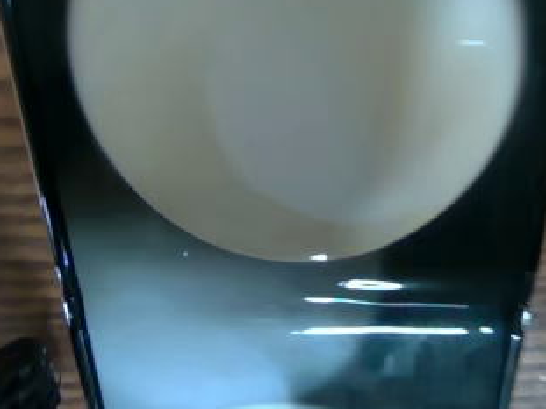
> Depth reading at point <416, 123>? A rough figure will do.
approx. 0.07 m
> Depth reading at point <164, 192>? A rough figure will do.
approx. 0.08 m
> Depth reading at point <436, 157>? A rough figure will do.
approx. 0.08 m
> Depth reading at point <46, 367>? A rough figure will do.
approx. 0.10 m
